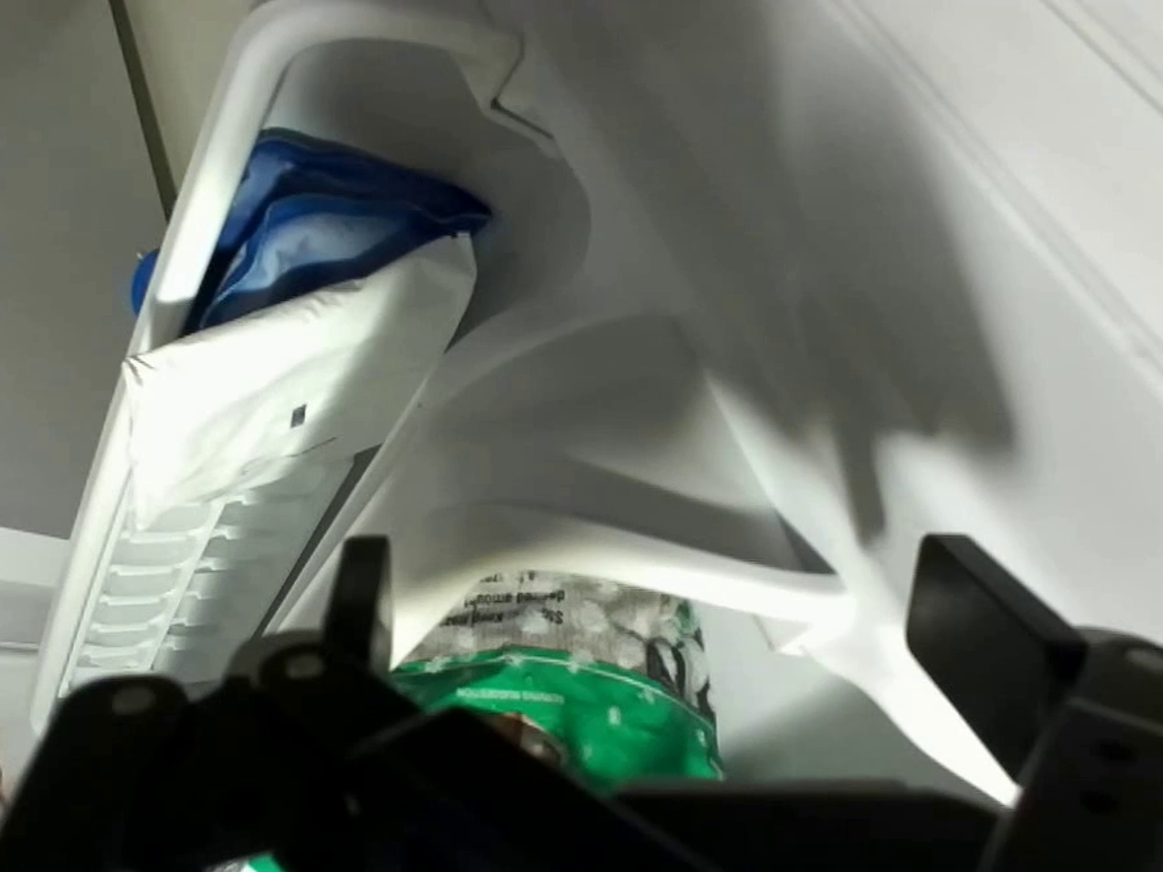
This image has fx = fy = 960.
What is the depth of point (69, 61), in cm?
112.3
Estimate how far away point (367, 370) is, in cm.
38.1
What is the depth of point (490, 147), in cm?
40.3
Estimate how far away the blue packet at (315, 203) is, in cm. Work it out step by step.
True size ≈ 5.6 cm
Endpoints: (291, 130), (341, 282)
Apparent size = sqrt((341 - 291)^2 + (282 - 130)^2) = 160 px
Distance = focal length * true size / apparent size = 960 * 5.6 / 160 = 33.6 cm
